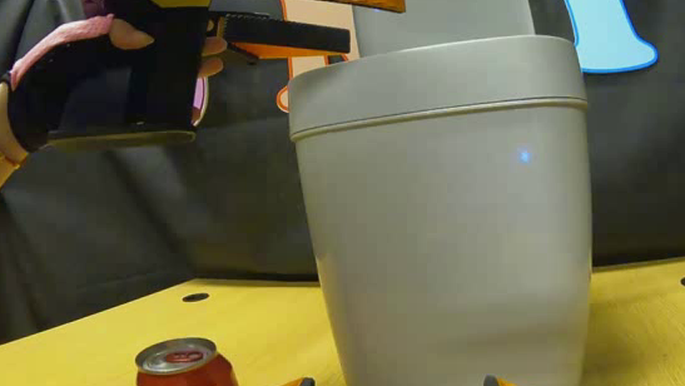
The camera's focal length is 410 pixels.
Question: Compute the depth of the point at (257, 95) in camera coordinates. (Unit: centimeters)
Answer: about 66.4 cm

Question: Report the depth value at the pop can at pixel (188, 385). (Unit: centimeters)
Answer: about 18.7 cm

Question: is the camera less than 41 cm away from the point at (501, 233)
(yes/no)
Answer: yes

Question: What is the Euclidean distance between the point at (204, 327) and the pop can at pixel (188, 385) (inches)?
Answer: about 17.1 in

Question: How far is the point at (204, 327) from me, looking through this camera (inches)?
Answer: about 22.9 in

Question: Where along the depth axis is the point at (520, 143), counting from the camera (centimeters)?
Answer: about 20.8 cm

